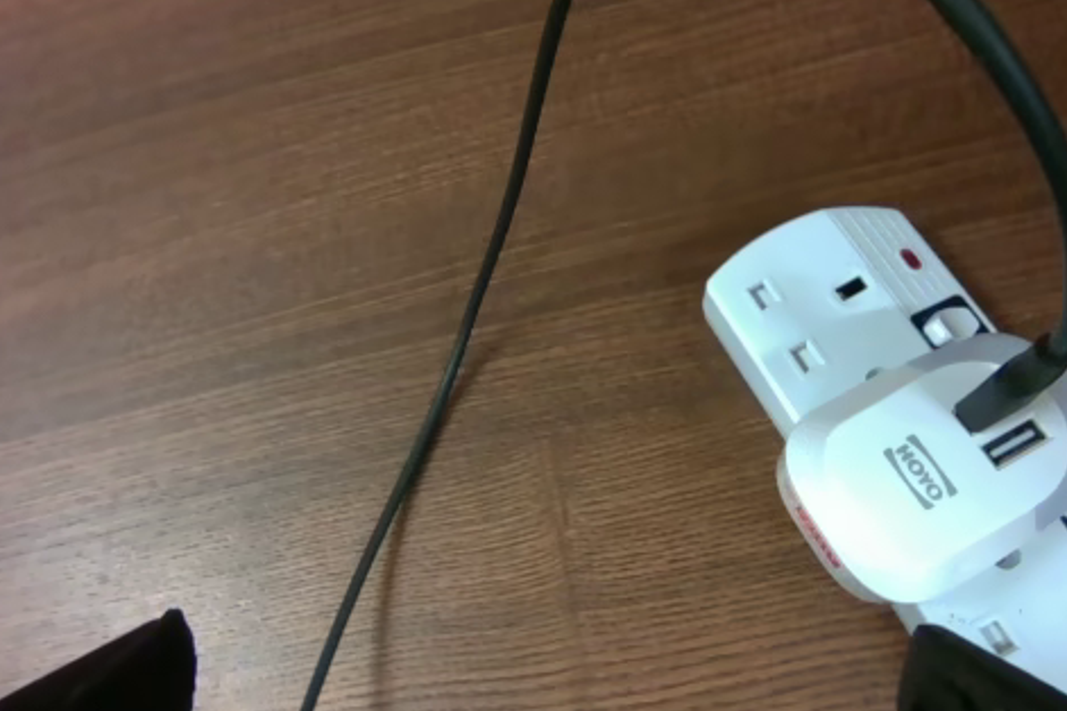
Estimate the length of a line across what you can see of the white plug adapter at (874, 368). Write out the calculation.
True size ≈ 10.7 cm
Opposite edges: (772, 233), (1012, 552)
Size in the image = √((1012 - 772)² + (552 - 233)²) = 399 px
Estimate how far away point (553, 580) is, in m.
0.230
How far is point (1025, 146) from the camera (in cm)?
23.8
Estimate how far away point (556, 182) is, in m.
0.268
